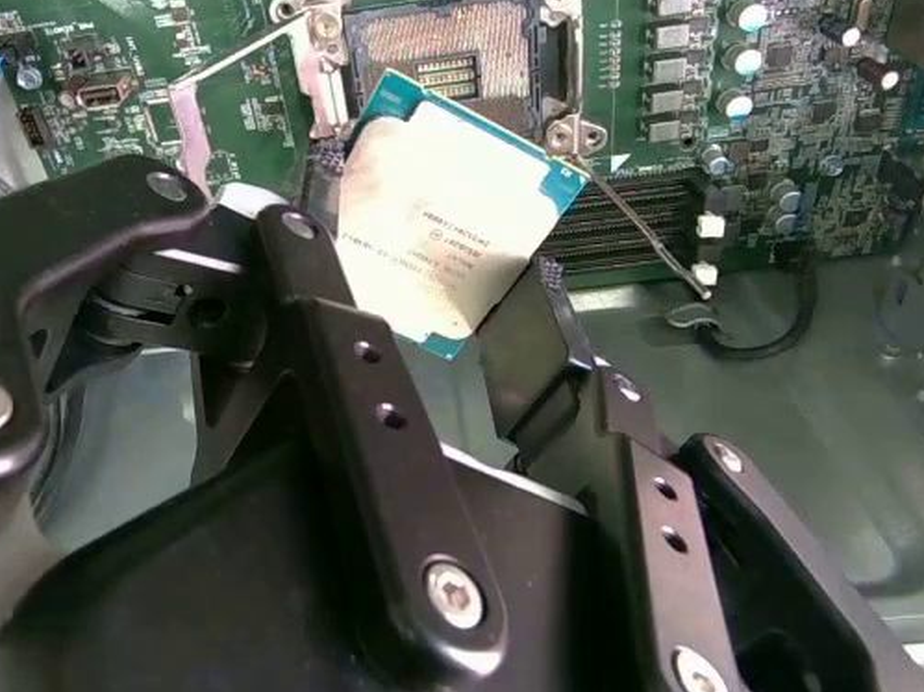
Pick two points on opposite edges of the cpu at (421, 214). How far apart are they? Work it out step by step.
True span ≈ 4.3 cm
Opposite edges: (344, 172), (522, 269)
Span in pixels = √((522 - 344)² + (269 - 172)²) = 203 px
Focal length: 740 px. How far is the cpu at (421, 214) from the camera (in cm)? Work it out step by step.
Depth = focal length · true span / span in pixels = 740 · 4.3 / 203 = 15.7 cm
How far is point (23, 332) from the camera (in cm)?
7.3
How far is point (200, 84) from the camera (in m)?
0.238
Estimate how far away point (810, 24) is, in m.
0.224
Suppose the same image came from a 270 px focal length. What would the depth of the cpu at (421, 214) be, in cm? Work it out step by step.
Depth = focal length · true span / span in pixels = 270 · 4.3 / 203 = 5.7 cm
